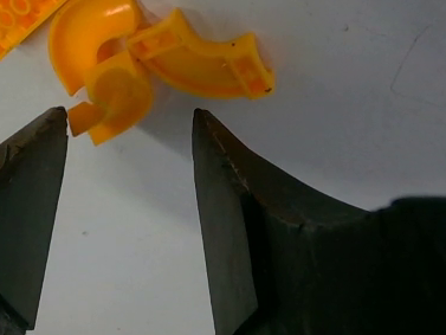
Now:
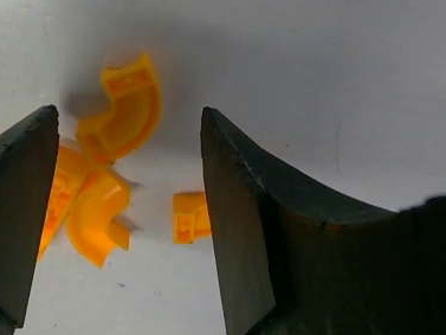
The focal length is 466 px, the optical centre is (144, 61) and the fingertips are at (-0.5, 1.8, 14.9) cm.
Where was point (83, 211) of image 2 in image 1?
[76, 20]
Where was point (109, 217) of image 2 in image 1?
[106, 38]
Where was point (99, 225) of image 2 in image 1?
[91, 45]
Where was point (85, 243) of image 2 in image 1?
[67, 65]
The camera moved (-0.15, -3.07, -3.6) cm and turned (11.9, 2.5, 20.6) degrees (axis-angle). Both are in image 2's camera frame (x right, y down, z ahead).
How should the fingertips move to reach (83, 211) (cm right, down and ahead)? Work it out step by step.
Match in image 1: (76, 20)
Lens distortion: small
Corrected for the turn = (76, 20) rotated by (-11.9, -2.5, -20.6) degrees = (62, 146)
Parallax in y = 146 - 211 = -65 px
Pixels from centre = 146 - 61 = 85 px
Depth = (focal length * move down - pixels from centre * move ahead) / parallax = (466 * (-3.07) - 85 * (-3.6)) / (-65) = (-1430.62 - (-306)) / (-65) = -1124.62 / (-65) = 17.3 cm
Right of the camera = (x - centre x) * depth / focal length = (83 - 144) * 17.3 / 466 = -2.3 cm
Down from the camera = (y - centre y) * depth / focal length = (211 - 61) * 17.3 / 466 = 5.6 cm
From the fingertips = (right, down, depth) - fingertips = (-2.3, 5.6, 17.3) - (-0.5, 1.8, 14.9) = (-1.8, 3.8, 2.4) cm
Would the fingertips close on that exact spot? no
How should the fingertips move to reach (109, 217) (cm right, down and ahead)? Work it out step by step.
Match in image 1: (106, 38)
Lens distortion: small
Corrected for the turn = (106, 38) rotated by (-11.9, -2.5, -20.6) degrees = (97, 152)
Parallax in y = 152 - 217 = -65 px
Pixels from centre = 152 - 61 = 91 px
Depth = (focal length * move down - pixels from centre * move ahead) / parallax = (466 * (-3.07) - 91 * (-3.6)) / (-65) = (-1430.62 - (-327.6)) / (-65) = -1103.02 / (-65) = 17.0 cm
Right of the camera = (x - centre x) * depth / focal length = (109 - 144) * 17.0 / 466 = -1.3 cm
Down from the camera = (y - centre y) * depth / focal length = (217 - 61) * 17.0 / 466 = 5.7 cm
From the fingertips = (right, down, depth) - fingertips = (-1.3, 5.7, 17.0) - (-0.5, 1.8, 14.9) = (-0.8, 3.9, 2.1) cm
Would the fingertips close on that exact spot? no
